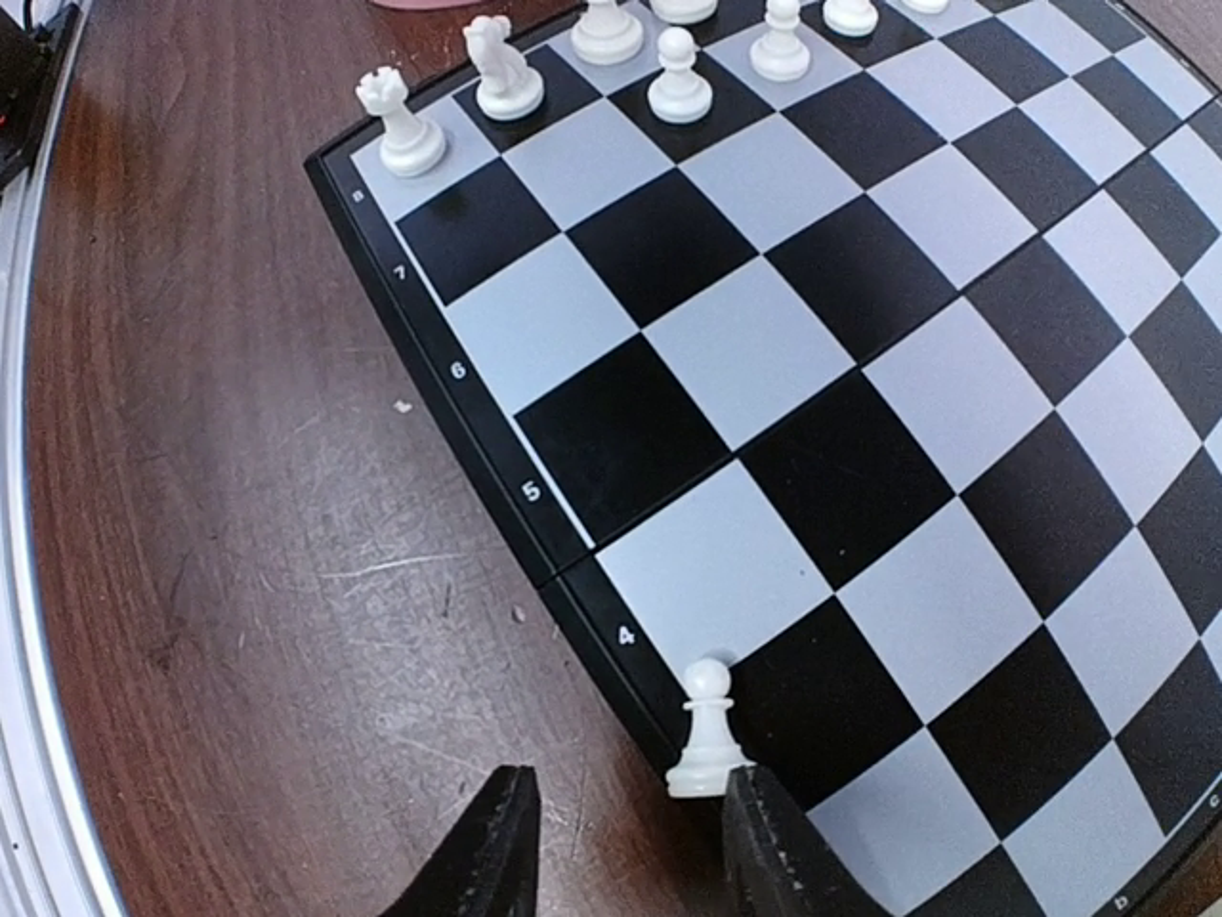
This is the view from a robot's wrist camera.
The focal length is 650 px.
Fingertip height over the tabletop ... 3 cm
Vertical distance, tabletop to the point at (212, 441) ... 0 cm
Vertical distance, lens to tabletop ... 14 cm
